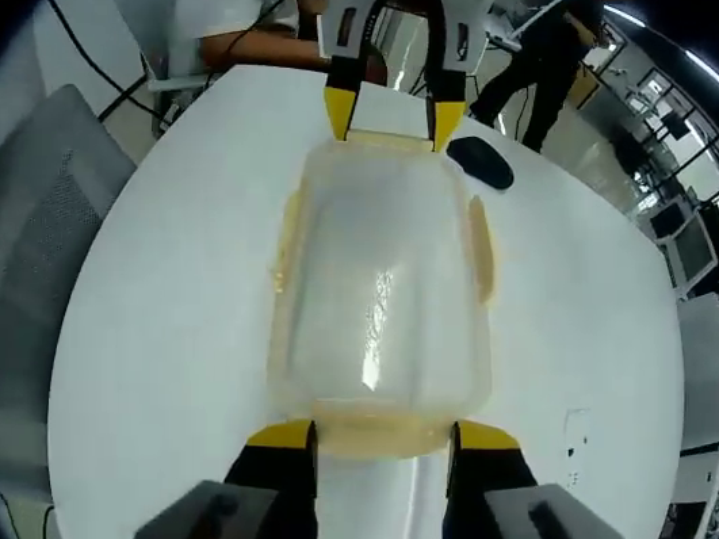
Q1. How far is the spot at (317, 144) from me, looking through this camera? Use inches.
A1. ~12.6 in

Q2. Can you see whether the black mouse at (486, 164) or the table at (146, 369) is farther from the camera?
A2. The black mouse

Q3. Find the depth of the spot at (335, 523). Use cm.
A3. ~16.4 cm

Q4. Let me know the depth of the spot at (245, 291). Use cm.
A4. ~23.3 cm

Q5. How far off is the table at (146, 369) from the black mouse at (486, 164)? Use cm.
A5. ~45.0 cm

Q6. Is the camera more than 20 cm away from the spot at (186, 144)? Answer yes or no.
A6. Yes

